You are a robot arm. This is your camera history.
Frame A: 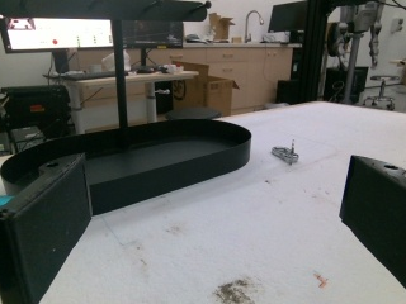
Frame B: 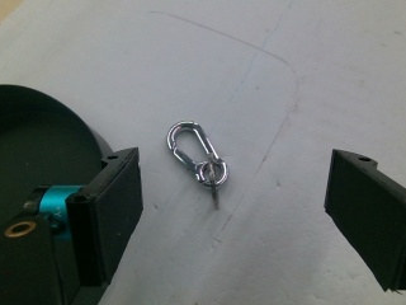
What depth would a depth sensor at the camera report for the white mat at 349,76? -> 17.7 cm
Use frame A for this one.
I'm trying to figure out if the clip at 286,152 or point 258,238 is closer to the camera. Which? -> point 258,238
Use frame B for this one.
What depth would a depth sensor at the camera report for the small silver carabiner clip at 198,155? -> 16.7 cm
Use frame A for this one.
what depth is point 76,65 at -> 209.1 cm
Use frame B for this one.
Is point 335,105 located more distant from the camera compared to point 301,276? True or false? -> true
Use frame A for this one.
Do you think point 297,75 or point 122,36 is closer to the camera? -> point 122,36
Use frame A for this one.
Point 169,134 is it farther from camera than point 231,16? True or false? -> false
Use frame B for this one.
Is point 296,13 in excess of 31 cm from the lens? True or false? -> false
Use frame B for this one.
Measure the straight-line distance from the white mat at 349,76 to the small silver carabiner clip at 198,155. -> 11.1 cm
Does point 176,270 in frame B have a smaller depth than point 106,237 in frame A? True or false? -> true
